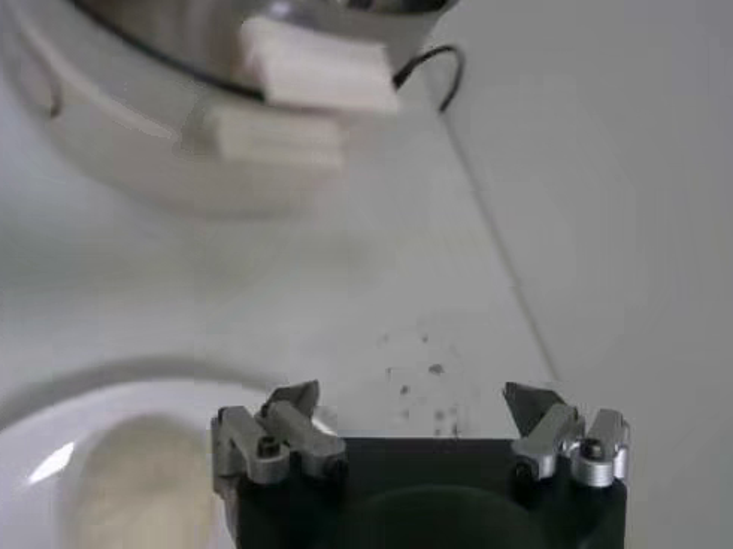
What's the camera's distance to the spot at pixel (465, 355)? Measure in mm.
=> 442 millimetres
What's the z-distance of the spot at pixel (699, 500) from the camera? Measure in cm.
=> 41.2 centimetres
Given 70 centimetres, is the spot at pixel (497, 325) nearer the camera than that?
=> Yes
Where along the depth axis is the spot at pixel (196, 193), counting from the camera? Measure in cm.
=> 39.3 centimetres
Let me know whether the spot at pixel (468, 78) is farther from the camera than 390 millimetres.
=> Yes
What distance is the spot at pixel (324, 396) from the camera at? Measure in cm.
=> 37.5 centimetres
